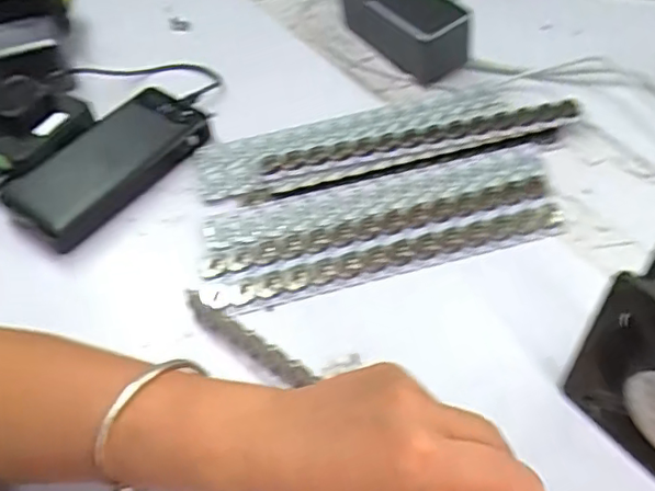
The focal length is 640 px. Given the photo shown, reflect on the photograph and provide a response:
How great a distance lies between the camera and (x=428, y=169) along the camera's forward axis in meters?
0.490

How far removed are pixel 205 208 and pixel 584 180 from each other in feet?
0.931

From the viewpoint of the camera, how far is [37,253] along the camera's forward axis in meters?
0.448

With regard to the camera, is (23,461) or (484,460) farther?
(23,461)

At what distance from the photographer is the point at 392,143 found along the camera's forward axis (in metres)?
0.493

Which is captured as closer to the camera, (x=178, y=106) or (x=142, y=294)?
(x=142, y=294)

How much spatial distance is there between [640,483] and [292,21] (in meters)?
0.504

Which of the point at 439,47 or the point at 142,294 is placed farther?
the point at 439,47

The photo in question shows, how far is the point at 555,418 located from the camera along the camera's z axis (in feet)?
1.209

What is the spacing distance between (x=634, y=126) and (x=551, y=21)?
0.169m

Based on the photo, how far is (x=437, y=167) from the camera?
19.33 inches

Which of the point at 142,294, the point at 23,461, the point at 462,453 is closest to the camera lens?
the point at 462,453

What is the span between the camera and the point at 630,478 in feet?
1.119

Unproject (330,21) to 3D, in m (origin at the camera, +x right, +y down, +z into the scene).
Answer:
(0.003, -0.223, 0.641)

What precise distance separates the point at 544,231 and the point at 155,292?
27.5cm

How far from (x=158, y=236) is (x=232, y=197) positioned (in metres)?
0.060

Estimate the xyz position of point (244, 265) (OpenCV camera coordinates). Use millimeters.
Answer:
(-57, 14, 437)

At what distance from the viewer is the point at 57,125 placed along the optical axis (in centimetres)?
49.5

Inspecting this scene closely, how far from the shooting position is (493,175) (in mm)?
485

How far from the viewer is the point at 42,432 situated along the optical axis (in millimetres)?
295

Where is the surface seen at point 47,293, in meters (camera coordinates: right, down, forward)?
(-0.196, 0.033, 0.451)

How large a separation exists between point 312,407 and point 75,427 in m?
0.110

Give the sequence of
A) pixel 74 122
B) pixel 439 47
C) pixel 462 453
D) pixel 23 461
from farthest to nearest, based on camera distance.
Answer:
pixel 439 47, pixel 74 122, pixel 23 461, pixel 462 453
